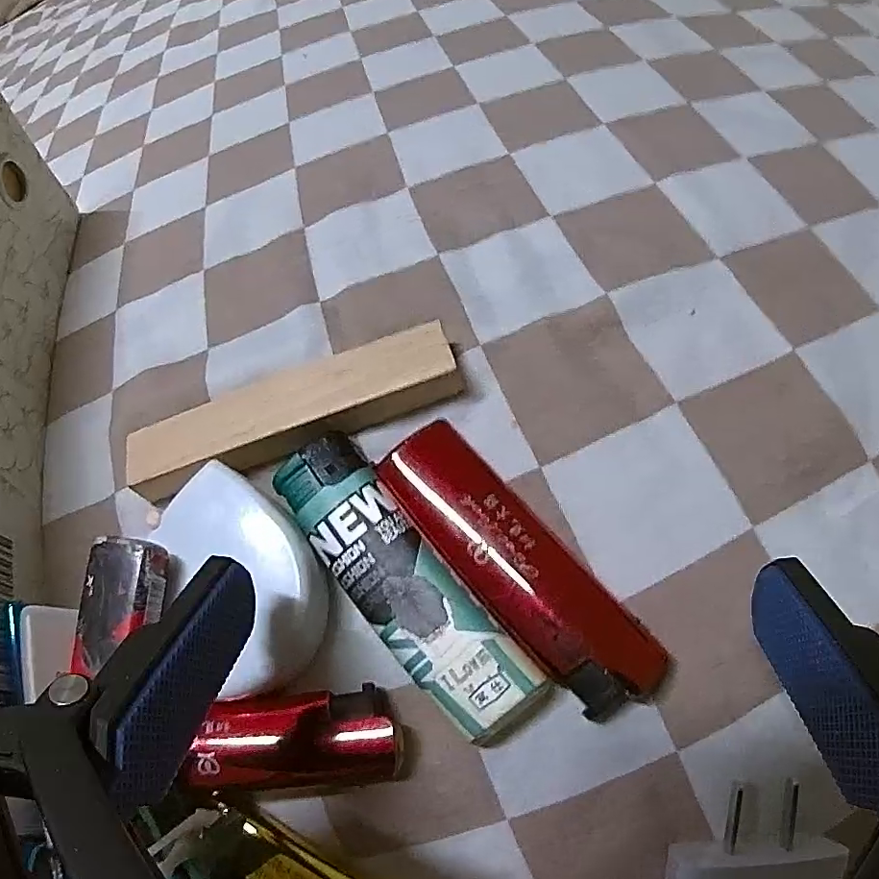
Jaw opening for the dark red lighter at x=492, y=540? roughly 0.9in
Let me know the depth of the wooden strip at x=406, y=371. Looks like 5.8in.
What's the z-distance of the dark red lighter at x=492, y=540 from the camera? Depth: 5.1in.
